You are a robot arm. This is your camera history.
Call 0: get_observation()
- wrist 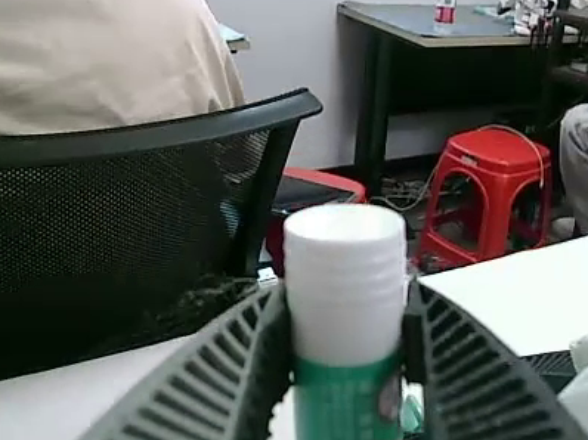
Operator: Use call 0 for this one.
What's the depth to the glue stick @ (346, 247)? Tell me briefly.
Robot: Looks like 11.4 cm.
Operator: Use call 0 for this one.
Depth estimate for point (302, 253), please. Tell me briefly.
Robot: That's 11.9 cm.
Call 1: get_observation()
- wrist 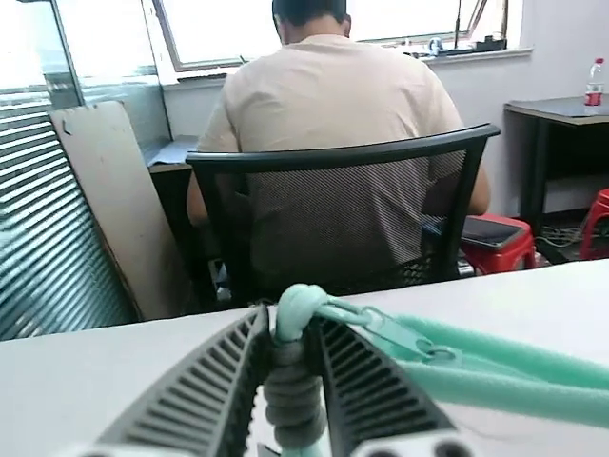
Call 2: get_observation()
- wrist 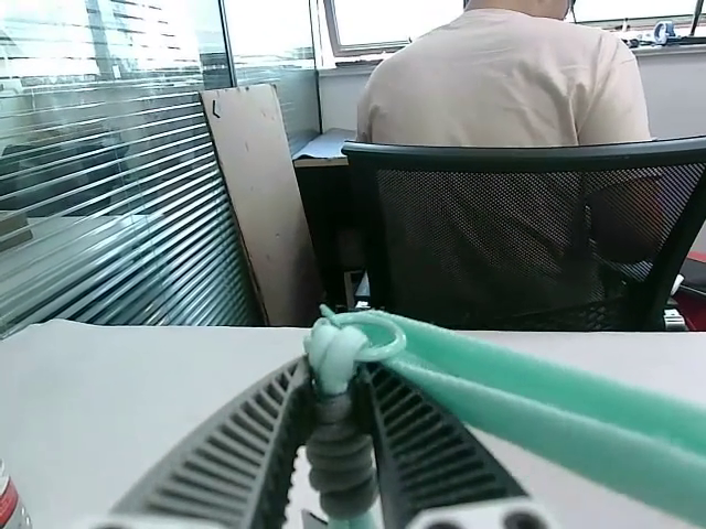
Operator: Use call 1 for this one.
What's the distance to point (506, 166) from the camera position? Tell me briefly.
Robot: Roughly 220.5 cm from the viewpoint.
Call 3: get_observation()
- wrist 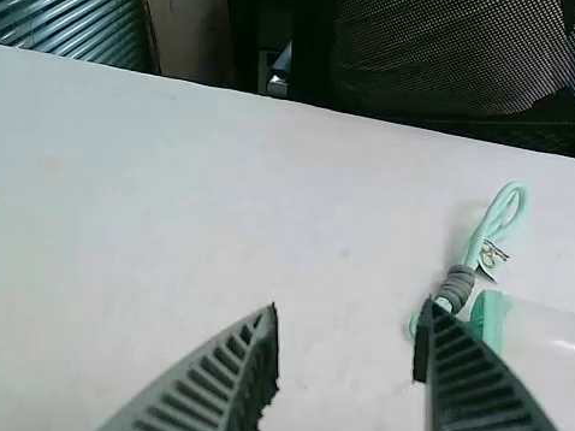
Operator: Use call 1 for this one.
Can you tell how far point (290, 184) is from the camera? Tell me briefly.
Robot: Depth: 68.2 cm.
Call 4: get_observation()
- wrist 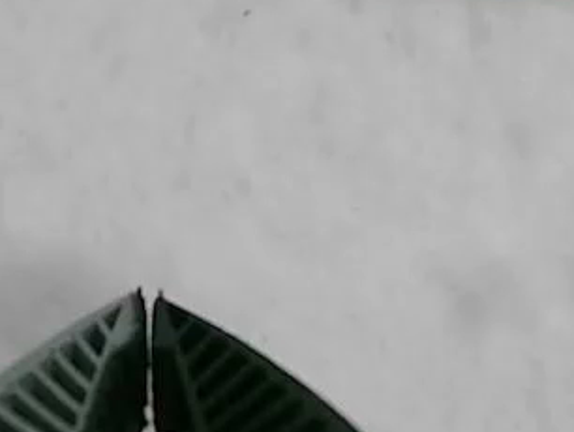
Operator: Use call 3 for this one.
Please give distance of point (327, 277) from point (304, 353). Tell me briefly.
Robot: About 5.5 cm apart.
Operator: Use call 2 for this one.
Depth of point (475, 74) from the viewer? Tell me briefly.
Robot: About 71.9 cm from the camera.
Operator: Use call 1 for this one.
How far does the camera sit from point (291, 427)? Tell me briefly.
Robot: Looks like 12.7 cm.
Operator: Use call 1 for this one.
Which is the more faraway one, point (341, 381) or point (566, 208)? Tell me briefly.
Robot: Point (566, 208) is the more distant one.
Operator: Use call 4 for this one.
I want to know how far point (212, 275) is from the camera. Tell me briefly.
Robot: Its depth is about 16.9 cm.
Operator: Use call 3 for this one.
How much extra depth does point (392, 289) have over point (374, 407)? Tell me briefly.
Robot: The gap is 5.4 cm.
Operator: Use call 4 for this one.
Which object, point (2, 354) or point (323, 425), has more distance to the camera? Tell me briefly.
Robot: I think point (2, 354).
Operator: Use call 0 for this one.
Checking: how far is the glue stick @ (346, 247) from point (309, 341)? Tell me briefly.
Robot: The distance is about 1.9 cm.
